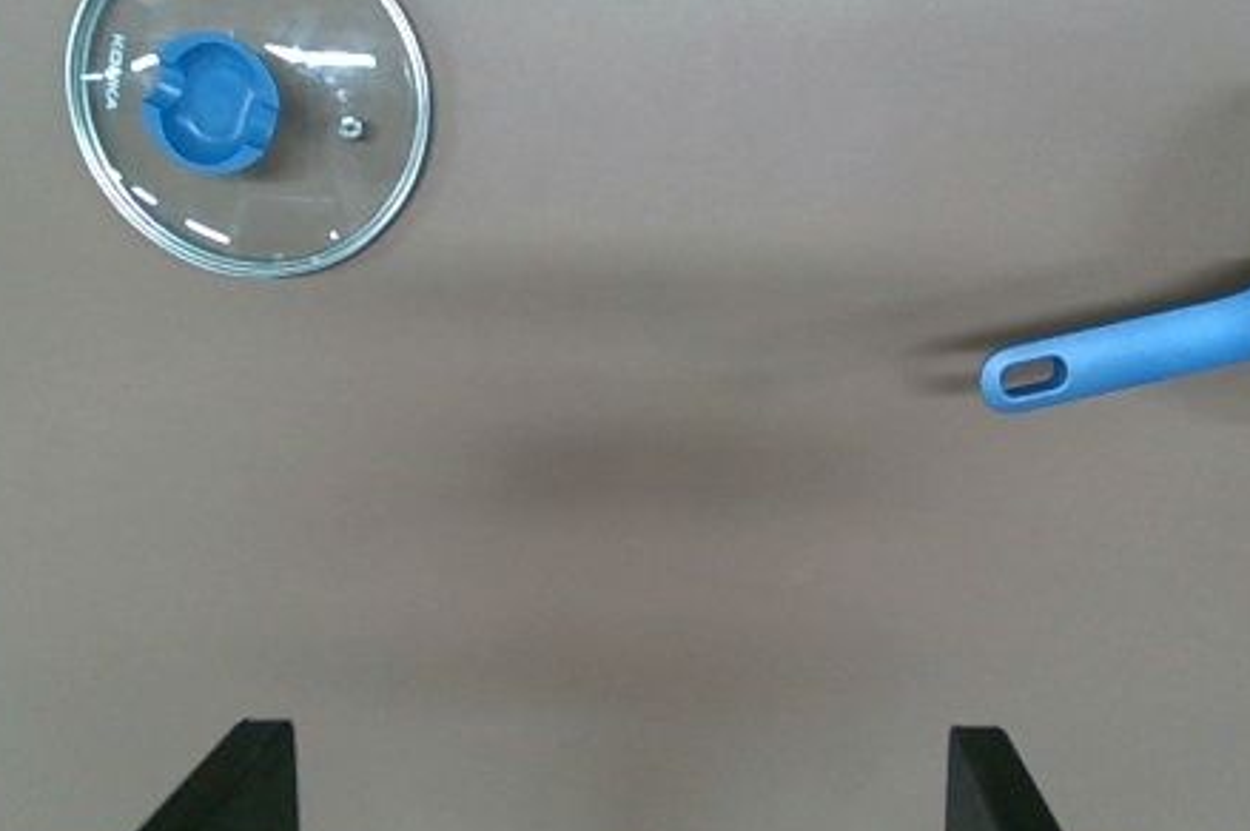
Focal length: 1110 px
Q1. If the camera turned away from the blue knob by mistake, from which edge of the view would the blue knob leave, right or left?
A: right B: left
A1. B

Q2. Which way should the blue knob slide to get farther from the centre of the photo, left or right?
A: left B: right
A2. A

